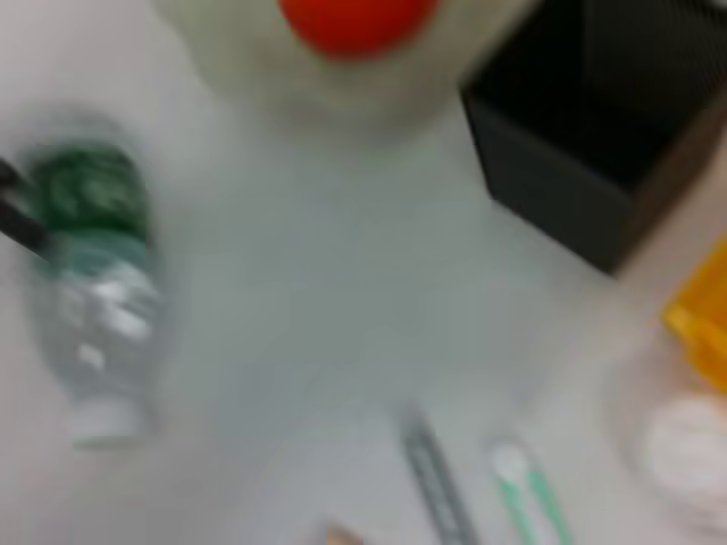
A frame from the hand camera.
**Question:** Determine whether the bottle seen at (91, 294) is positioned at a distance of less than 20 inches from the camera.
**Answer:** Yes.

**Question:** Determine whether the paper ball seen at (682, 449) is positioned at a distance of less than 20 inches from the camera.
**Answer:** Yes.

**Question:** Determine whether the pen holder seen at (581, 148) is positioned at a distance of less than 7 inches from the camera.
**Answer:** No.

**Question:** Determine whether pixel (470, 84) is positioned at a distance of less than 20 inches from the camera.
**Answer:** Yes.

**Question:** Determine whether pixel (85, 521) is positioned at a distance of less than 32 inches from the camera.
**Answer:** Yes.

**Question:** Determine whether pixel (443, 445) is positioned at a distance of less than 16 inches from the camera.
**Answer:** Yes.

